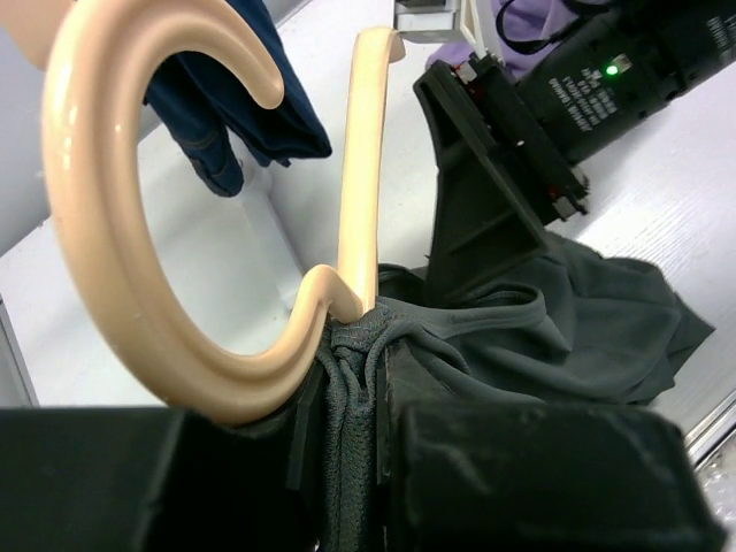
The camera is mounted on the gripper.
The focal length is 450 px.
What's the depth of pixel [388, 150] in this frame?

51.2 centimetres from the camera.

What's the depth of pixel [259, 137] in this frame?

31.7 centimetres from the camera.

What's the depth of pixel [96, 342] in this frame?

52.3 centimetres from the camera.

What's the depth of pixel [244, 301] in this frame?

49.0 centimetres from the camera.

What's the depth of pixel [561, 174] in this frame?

20.8 centimetres from the camera.

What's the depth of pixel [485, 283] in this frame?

23.0 centimetres from the camera.

